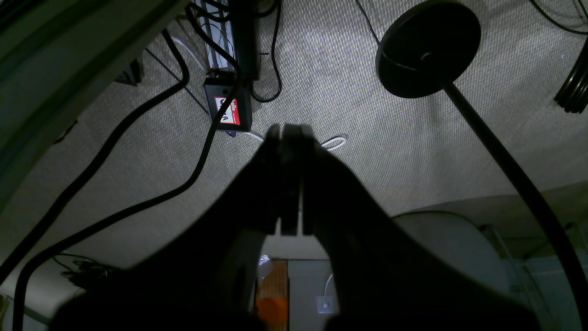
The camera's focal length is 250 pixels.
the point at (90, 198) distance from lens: 101.2 cm
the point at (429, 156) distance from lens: 85.3 cm
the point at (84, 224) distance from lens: 117.5 cm
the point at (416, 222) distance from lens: 111.2 cm
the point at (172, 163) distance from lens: 86.0 cm
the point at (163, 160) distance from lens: 84.7 cm
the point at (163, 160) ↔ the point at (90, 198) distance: 44.6 cm
